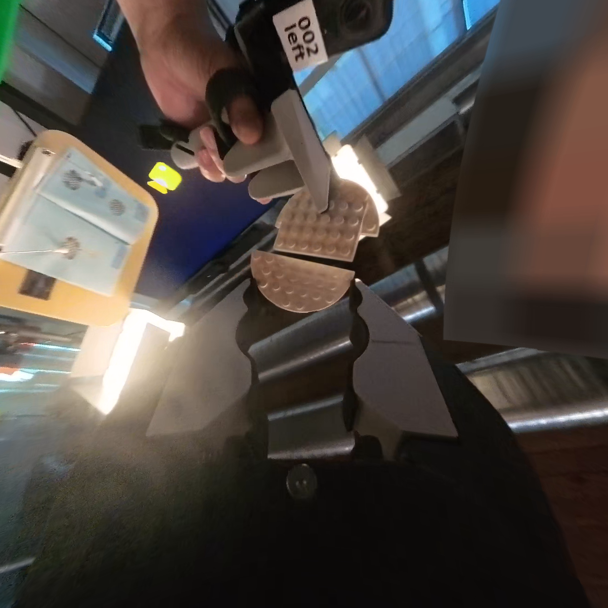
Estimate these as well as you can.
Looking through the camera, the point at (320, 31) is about 18 cm away.
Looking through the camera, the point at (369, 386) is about 7 cm away.
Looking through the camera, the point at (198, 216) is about 169 cm away.
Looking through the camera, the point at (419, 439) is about 6 cm away.
